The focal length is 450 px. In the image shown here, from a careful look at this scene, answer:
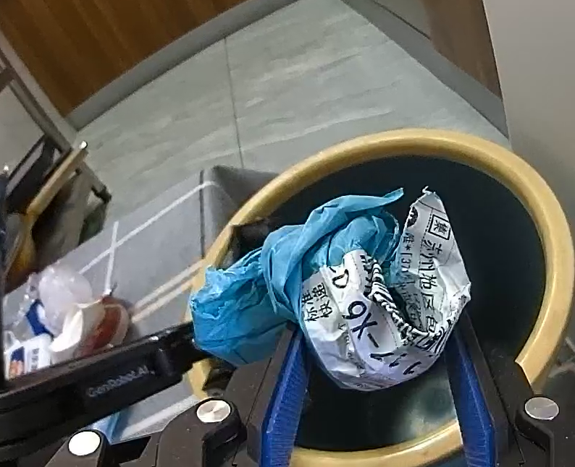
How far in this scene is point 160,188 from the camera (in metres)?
1.09

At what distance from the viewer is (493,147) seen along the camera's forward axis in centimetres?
28.7

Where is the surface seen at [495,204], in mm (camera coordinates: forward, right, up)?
(302, 152, 21)

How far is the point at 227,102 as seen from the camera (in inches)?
49.15

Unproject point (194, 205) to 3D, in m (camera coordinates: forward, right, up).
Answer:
(0.488, -0.104, 0.030)

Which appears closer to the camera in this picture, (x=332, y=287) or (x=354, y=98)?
(x=332, y=287)

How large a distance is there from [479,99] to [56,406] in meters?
0.75

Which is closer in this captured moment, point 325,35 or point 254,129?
point 254,129

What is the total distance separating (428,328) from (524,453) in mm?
41

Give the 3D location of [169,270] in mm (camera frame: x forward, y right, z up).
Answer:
(439, -119, -37)

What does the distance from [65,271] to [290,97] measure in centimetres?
82.7

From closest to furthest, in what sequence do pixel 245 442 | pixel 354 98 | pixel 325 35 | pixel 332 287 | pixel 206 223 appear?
1. pixel 245 442
2. pixel 332 287
3. pixel 206 223
4. pixel 354 98
5. pixel 325 35

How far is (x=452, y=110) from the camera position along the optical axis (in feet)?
2.53

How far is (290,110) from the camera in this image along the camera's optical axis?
3.432 ft

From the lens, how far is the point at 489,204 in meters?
0.31

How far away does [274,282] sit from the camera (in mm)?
122

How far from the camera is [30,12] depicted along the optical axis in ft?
4.87

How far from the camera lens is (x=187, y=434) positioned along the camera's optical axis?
7.5cm

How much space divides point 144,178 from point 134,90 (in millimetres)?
837

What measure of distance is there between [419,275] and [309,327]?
0.03 metres

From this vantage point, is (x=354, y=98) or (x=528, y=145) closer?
(x=528, y=145)

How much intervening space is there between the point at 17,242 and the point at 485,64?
882 mm

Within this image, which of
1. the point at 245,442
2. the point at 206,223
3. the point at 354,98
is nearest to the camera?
the point at 245,442
